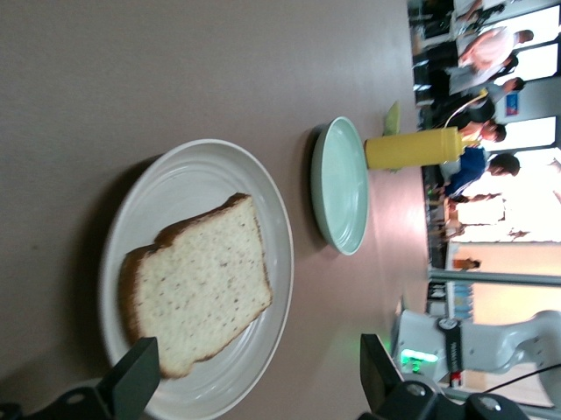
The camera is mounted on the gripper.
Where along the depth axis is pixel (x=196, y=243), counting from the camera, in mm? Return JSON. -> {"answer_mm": 250}
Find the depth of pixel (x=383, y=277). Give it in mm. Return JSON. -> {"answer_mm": 787}
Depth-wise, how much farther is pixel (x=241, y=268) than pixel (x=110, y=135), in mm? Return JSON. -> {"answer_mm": 90}
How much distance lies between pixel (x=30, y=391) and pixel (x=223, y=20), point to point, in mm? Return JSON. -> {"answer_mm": 307}
